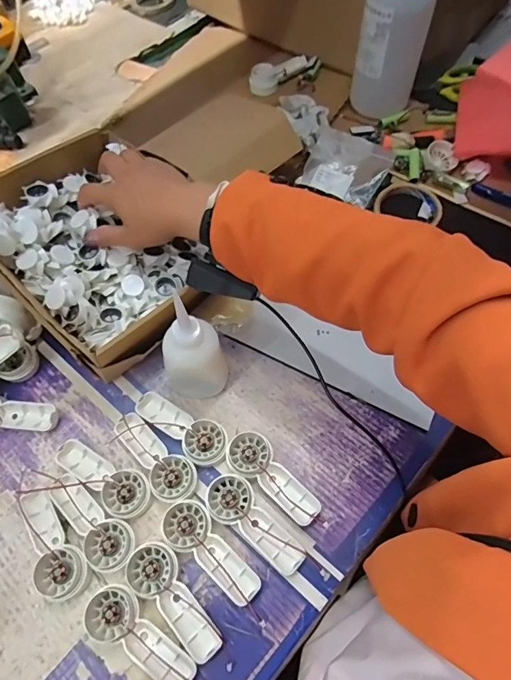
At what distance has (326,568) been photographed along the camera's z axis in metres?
0.378

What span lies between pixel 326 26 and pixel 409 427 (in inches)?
26.32

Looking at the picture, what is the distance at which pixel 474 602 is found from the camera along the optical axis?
20.6cm

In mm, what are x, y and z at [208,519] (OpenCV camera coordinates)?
(-45, 175, 391)

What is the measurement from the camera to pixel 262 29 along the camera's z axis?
80.4cm

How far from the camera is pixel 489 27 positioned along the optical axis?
935 millimetres

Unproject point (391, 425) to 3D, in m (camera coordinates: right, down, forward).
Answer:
(0.147, 0.095, 0.448)

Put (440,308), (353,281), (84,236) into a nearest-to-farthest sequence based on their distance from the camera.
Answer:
(440,308) < (353,281) < (84,236)

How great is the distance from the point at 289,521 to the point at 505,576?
0.740 feet

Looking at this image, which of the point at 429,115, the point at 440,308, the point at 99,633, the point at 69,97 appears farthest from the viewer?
the point at 69,97

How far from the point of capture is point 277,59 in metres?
0.805

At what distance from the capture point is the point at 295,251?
33.1 centimetres

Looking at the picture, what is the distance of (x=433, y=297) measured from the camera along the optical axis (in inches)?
10.76

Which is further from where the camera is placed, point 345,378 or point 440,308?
point 345,378

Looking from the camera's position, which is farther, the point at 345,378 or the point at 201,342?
the point at 345,378

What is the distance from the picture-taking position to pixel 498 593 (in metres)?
0.201

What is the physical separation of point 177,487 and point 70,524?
109 millimetres

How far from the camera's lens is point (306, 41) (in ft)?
2.501

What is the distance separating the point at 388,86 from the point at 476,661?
2.357ft

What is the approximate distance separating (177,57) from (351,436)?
756 mm

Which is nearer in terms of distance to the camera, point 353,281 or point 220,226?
point 353,281

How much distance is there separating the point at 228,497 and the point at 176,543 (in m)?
0.065

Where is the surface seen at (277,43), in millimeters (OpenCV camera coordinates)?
(39, -526, 798)
